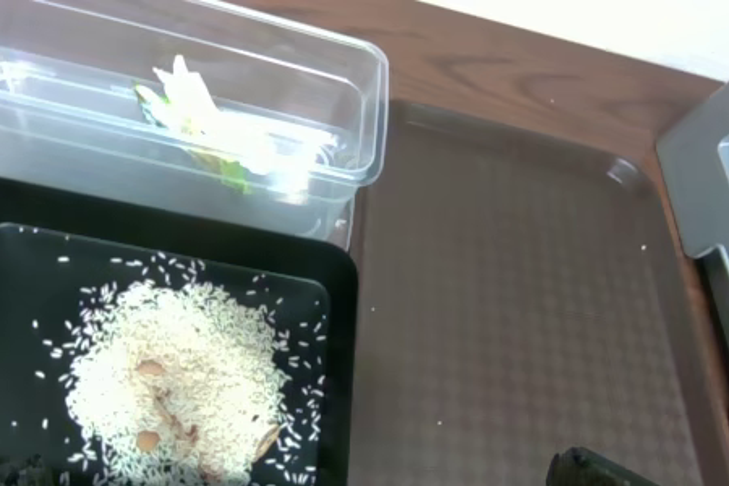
I need to move sideways to line up with the dark brown serving tray at 527,350, and the move is 17.6 cm right.
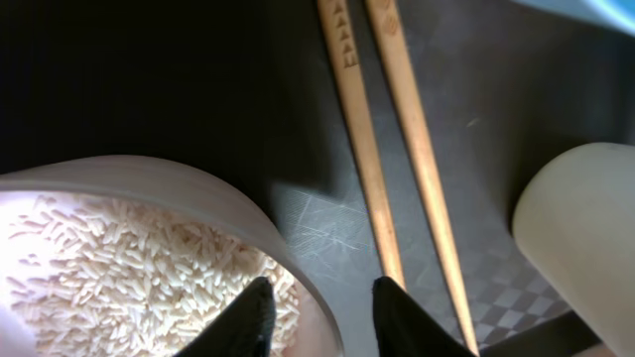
I need to move sideways to line up with the rice, and the move is 5.5 cm left.
